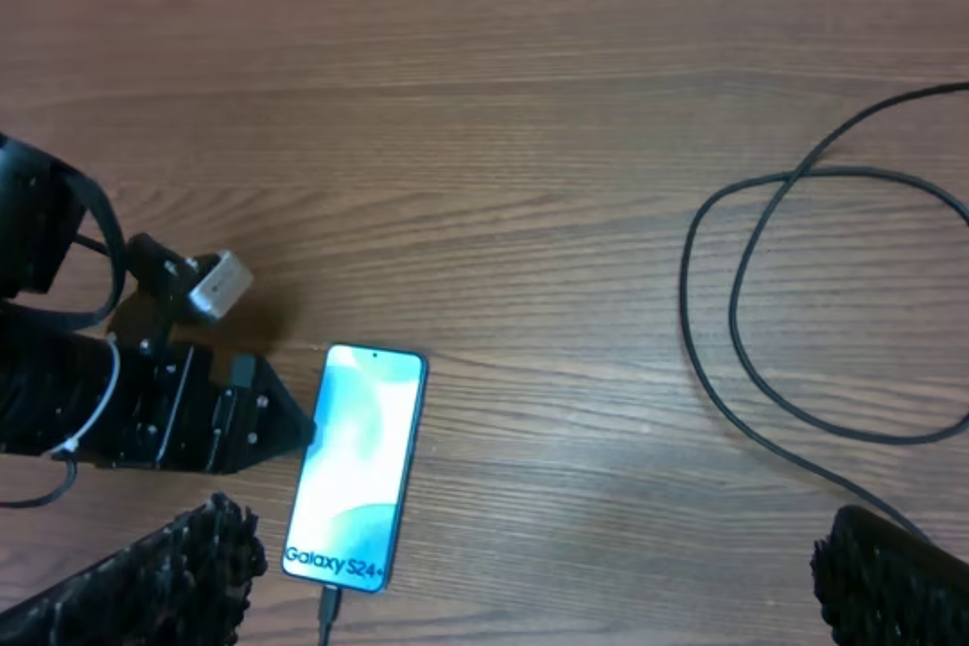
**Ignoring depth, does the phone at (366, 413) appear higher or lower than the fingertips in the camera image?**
higher

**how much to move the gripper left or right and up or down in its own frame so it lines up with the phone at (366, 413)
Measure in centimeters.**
12.6cm to the left, 15.3cm down

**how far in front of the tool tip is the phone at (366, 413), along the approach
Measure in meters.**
0.265m

